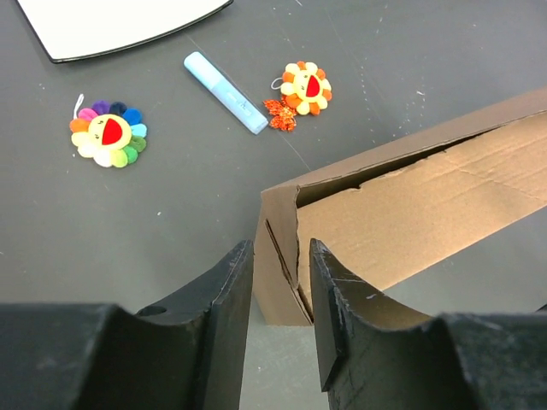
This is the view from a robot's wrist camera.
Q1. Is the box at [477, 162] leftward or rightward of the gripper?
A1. Should be right.

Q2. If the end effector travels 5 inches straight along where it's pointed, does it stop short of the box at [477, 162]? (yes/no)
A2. no

